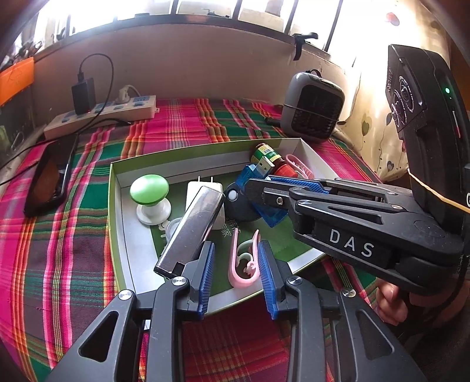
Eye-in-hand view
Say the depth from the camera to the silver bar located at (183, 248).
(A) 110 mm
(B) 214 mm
(A)
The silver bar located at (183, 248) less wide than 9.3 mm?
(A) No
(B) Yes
(A)
